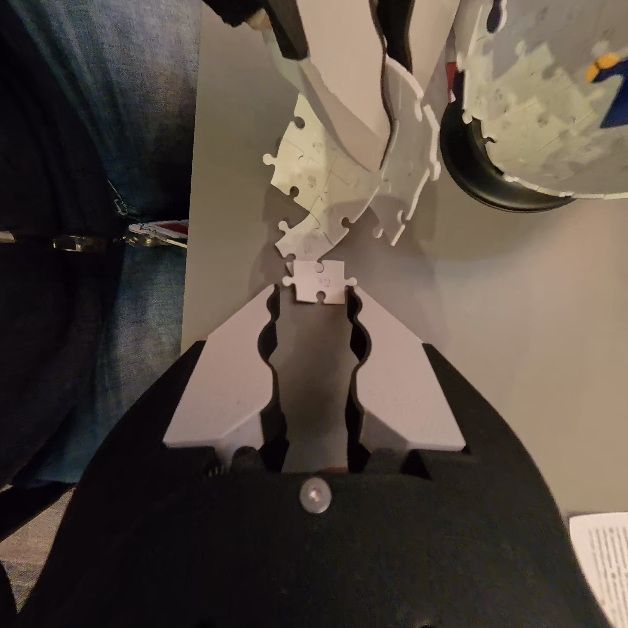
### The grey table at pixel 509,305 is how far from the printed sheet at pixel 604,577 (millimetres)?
Best guess: 144 millimetres.

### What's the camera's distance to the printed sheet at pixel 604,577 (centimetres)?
The printed sheet at pixel 604,577 sits about 13.3 centimetres away.

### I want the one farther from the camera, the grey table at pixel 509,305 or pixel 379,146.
Looks like the grey table at pixel 509,305.

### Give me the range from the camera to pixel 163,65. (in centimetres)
About 22.6 centimetres.

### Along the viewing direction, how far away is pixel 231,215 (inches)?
6.6 inches, roughly.

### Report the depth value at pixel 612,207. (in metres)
I'd estimate 0.144 metres.

